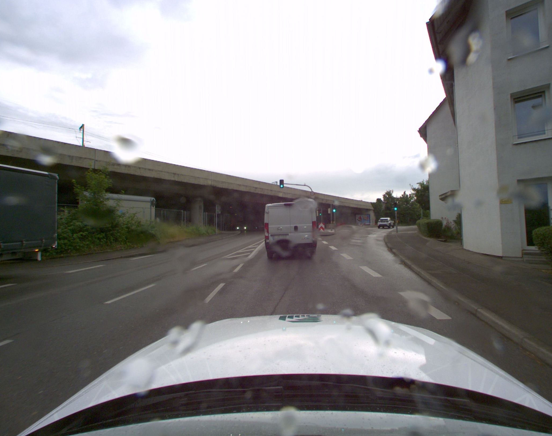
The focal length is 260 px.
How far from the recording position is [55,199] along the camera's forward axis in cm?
929

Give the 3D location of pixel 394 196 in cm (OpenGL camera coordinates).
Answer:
(3428, 618, -7165)

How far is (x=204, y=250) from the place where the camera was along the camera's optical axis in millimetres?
14271

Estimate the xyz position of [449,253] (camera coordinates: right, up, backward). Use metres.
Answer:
(6.51, -1.31, -9.20)

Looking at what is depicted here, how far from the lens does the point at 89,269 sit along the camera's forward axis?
961cm

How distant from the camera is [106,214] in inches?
573

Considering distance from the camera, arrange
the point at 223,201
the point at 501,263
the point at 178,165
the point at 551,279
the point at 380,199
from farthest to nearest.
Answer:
the point at 380,199 > the point at 223,201 > the point at 178,165 > the point at 501,263 > the point at 551,279

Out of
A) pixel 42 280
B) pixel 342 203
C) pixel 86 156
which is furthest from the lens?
pixel 342 203

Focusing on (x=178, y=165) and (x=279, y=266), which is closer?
(x=279, y=266)

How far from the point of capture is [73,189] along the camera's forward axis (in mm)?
15012

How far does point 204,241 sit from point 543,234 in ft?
60.1

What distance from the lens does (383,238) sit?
737 inches

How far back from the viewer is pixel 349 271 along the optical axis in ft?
24.0

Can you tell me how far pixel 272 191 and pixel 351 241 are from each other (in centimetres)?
2380

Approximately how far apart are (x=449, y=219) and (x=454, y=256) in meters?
14.3

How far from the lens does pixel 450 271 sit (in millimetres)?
6270

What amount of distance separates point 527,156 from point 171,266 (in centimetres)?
1209

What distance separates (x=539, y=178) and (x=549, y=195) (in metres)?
0.59

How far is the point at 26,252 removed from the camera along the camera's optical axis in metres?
9.04

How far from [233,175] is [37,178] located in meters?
26.0

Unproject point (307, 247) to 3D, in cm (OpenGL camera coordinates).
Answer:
(125, -110, -971)

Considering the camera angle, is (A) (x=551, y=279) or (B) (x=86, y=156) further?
(B) (x=86, y=156)

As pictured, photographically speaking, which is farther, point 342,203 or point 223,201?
point 342,203
